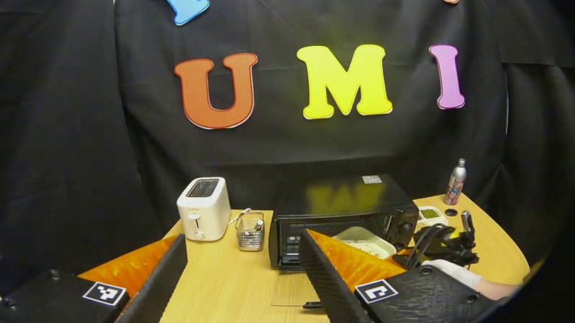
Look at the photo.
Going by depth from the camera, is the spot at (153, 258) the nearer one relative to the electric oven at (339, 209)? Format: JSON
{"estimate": true}
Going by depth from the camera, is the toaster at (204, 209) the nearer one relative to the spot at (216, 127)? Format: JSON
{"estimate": true}
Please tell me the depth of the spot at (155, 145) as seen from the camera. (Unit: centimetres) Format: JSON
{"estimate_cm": 81.2}
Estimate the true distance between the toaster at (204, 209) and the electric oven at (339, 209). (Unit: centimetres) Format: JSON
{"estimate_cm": 33.8}
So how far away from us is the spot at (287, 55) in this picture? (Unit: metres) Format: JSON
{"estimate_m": 0.755}
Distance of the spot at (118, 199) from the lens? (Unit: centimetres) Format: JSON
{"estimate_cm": 68.6}
